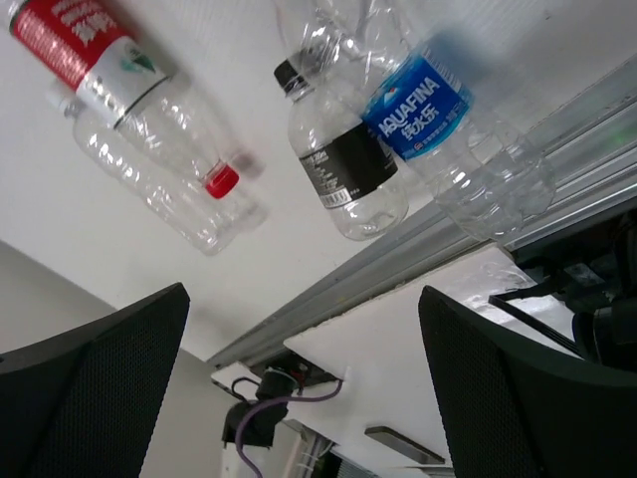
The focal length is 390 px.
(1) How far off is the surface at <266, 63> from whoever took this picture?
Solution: Roughly 29.4 cm
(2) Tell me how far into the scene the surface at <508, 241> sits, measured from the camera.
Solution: Roughly 33.7 cm
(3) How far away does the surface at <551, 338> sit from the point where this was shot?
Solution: Roughly 37.2 cm
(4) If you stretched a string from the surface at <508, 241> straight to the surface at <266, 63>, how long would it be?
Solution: Roughly 24.8 cm
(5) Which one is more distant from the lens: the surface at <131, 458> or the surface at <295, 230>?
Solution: The surface at <295, 230>
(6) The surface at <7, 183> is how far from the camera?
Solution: Roughly 59.9 cm
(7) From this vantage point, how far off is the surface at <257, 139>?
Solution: Roughly 35.2 cm
